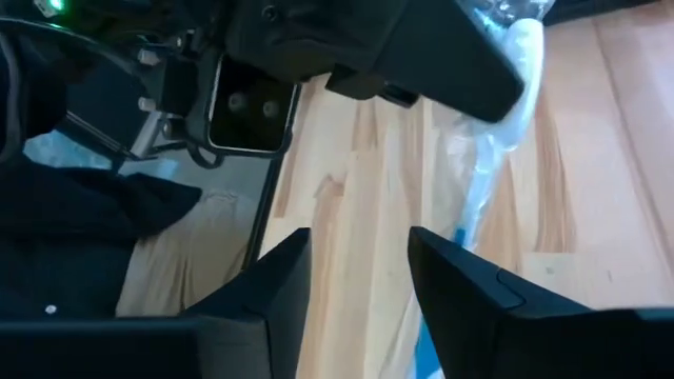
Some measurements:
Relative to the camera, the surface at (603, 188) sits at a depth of 29.0 cm.
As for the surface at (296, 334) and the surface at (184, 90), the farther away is the surface at (184, 90).
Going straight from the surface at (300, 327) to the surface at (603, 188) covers 31.5 cm.
